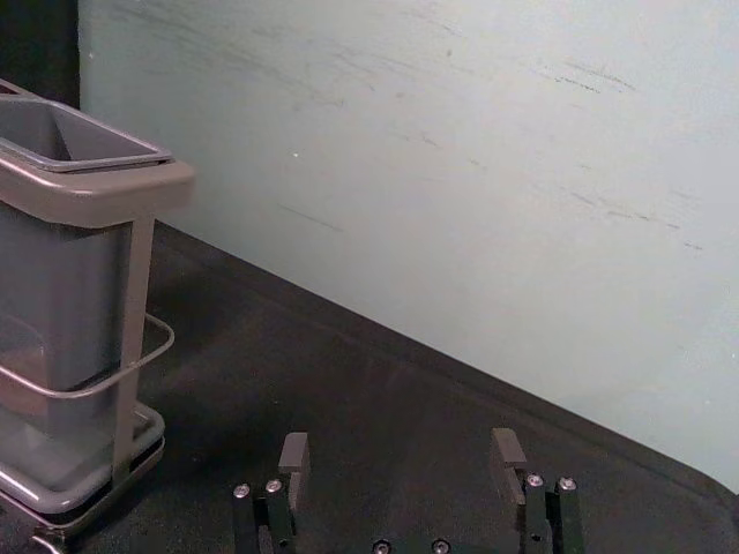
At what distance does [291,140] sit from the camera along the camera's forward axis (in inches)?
27.71

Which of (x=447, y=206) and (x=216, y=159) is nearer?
(x=447, y=206)

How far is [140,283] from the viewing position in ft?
0.584

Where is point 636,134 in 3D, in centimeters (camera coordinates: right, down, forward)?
(33.4, -17.9, 56.2)

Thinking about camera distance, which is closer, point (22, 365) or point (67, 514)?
point (22, 365)

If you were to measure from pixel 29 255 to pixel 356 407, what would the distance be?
0.761ft

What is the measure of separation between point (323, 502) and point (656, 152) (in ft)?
1.852

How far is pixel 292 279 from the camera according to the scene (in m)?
0.794

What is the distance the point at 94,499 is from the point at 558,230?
597 millimetres

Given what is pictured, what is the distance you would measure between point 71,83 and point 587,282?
88.5 centimetres

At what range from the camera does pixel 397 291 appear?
0.739 m

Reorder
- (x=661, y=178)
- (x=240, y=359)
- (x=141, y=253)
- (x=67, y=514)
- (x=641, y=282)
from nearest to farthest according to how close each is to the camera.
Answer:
(x=141, y=253), (x=67, y=514), (x=240, y=359), (x=661, y=178), (x=641, y=282)

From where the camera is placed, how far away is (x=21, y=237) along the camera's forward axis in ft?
0.492

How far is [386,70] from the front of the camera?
627 millimetres

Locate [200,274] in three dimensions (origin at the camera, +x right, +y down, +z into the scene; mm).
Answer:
(-151, -4, 408)

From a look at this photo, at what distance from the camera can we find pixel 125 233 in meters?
0.160

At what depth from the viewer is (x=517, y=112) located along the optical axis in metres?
0.595

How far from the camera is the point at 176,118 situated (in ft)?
2.469

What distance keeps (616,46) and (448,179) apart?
0.253 m

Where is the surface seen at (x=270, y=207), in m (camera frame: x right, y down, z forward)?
(-0.163, -0.118, 0.757)

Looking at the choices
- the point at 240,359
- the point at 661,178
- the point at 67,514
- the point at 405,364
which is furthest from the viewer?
the point at 661,178

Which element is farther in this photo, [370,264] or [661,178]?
[370,264]

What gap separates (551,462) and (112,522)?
0.970 feet
